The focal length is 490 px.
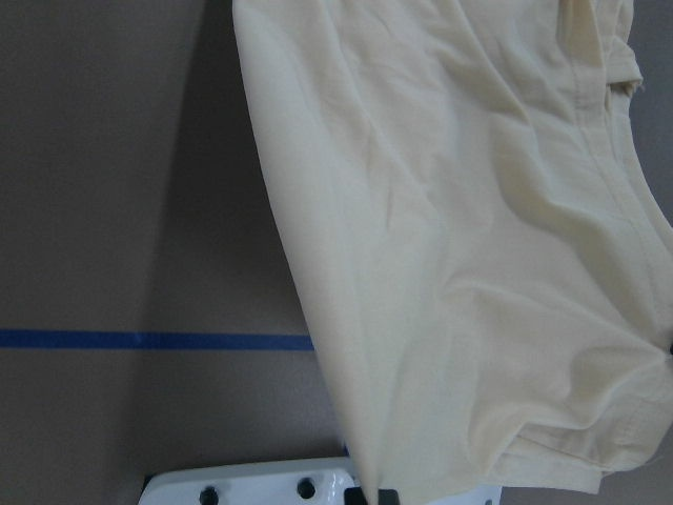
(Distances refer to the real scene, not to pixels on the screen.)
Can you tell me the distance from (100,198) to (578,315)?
1.026ft

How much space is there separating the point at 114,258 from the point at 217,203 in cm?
6.2

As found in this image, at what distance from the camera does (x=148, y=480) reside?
11.16 inches

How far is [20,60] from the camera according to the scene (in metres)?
0.235

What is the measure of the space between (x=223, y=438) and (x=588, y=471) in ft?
0.862

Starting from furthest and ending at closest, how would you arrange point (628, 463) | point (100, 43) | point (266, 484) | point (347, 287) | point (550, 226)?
point (628, 463) → point (550, 226) → point (266, 484) → point (100, 43) → point (347, 287)

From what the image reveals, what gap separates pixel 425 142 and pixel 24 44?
0.717ft

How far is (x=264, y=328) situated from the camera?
29.7 cm

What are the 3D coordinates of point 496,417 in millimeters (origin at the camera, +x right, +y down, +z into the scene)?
(101, 103, 310)

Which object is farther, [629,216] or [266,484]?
[629,216]

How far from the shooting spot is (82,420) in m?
0.267

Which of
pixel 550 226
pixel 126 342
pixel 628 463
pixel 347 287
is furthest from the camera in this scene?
pixel 628 463

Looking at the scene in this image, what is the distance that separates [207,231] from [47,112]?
98mm

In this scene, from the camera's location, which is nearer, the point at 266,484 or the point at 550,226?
the point at 266,484

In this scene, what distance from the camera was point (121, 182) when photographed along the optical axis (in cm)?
25.9

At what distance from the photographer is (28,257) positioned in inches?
9.79

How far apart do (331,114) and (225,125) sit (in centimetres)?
5.9

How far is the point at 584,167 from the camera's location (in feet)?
1.178

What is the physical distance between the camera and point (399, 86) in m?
0.294

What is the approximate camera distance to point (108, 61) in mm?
248

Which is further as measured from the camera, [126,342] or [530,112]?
[530,112]

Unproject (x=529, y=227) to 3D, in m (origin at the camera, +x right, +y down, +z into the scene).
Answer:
(0.130, -0.019, 0.330)

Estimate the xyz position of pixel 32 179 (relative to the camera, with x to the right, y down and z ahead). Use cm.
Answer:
(-15.3, -3.8, 24.5)
